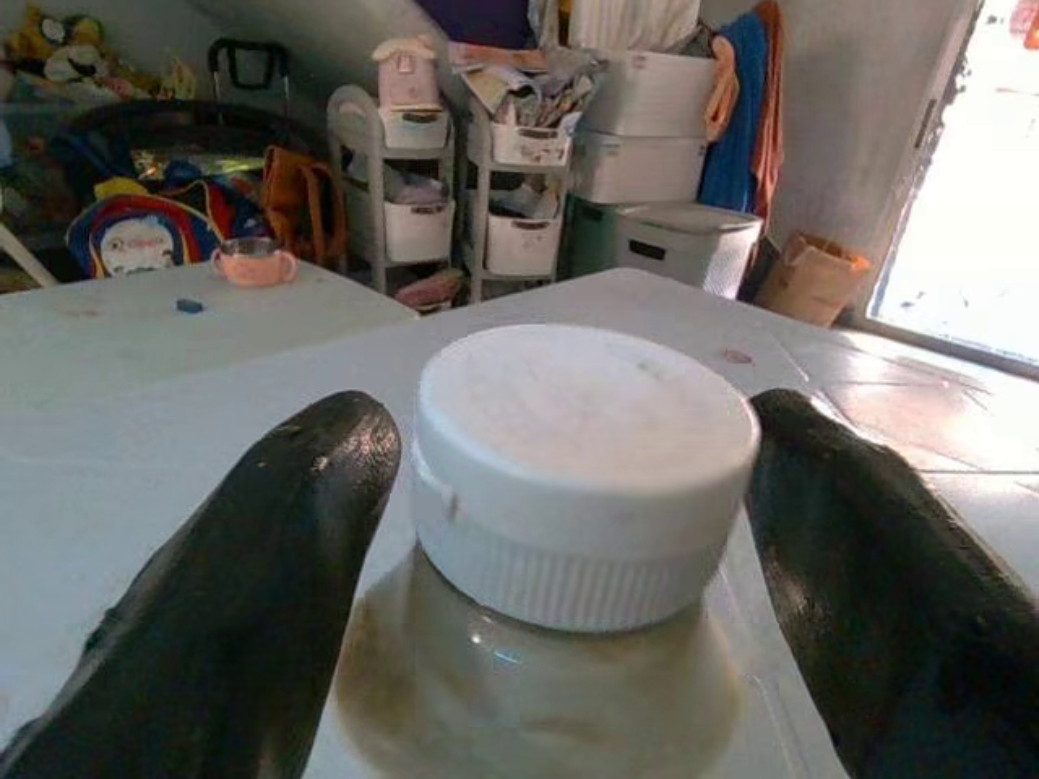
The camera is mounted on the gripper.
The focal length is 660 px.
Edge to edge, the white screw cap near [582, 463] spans 3.5cm.
